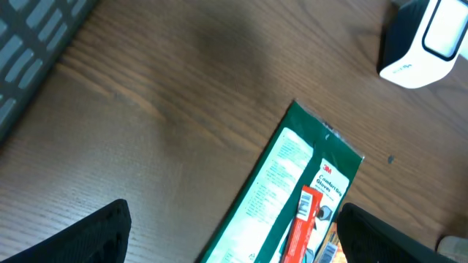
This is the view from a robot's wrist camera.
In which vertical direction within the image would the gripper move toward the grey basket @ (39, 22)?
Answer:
up
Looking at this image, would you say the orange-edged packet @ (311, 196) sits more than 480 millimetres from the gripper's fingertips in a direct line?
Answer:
nope
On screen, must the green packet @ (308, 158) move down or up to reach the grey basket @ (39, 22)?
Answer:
up
